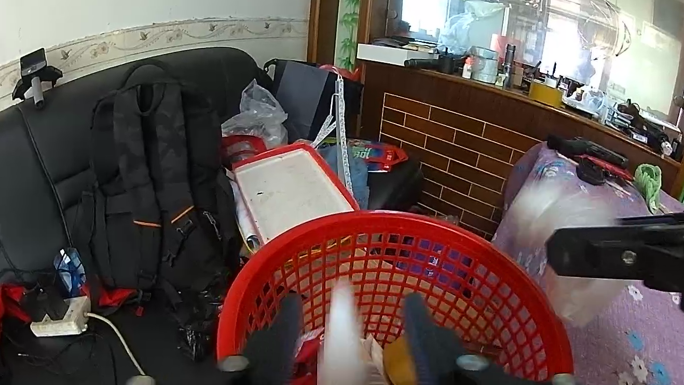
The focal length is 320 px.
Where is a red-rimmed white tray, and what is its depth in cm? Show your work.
Pixel: (292, 190)
Opposite edges: (236, 210), (331, 171)
Span in pixels = √((331 - 236)² + (210 - 171)²) = 103 px
True span ≈ 24.2 cm
Distance = focal length · true span / span in pixels = 320 · 24.2 / 103 = 75.2 cm
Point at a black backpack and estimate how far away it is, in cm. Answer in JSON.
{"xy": [158, 184], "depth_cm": 55.8}
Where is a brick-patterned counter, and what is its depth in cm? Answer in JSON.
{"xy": [459, 144], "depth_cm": 98.9}
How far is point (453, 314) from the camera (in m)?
0.26
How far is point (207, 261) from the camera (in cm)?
60.1
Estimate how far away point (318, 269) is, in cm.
23.2
